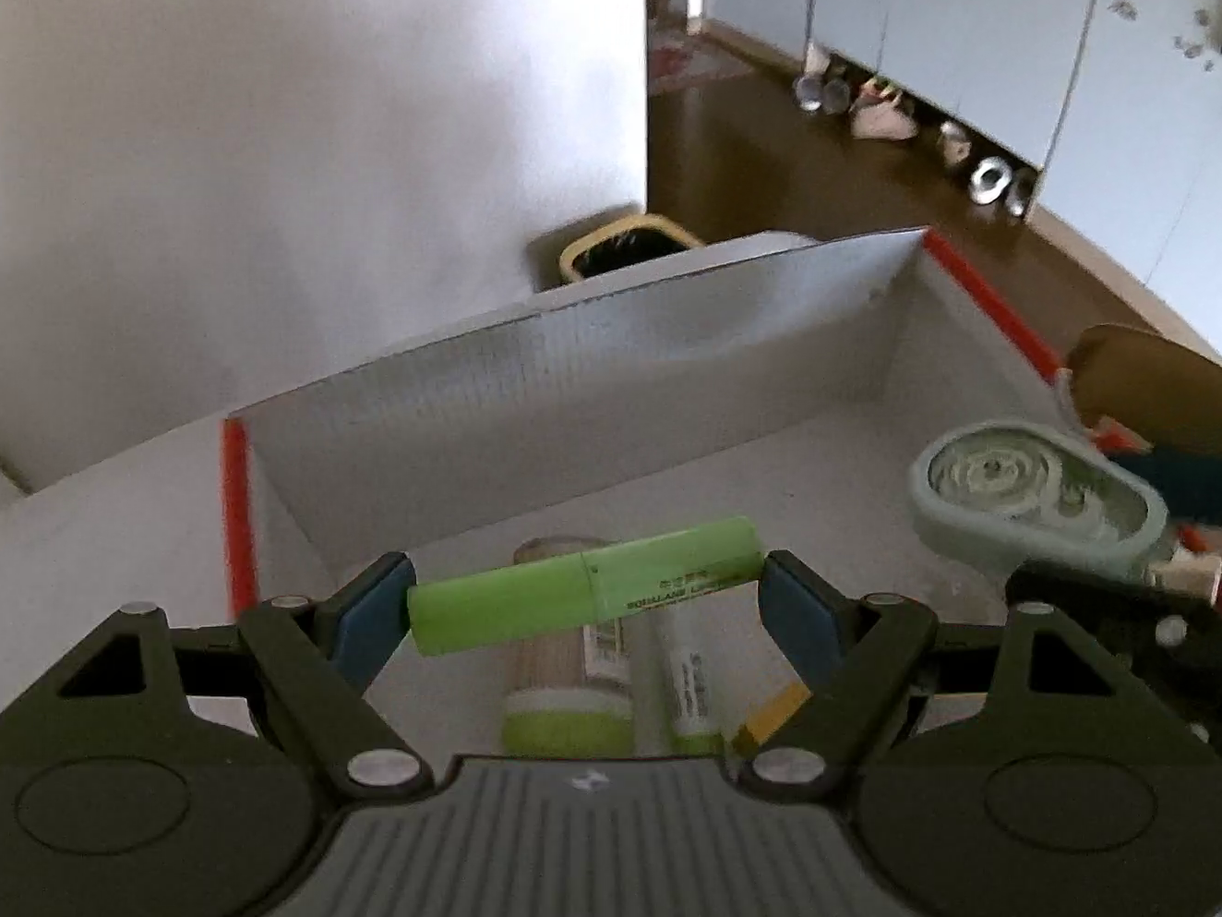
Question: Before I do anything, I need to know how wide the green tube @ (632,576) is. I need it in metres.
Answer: 0.015 metres

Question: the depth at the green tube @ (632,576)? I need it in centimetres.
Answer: 13.5 centimetres

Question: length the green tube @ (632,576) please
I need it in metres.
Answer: 0.073 metres

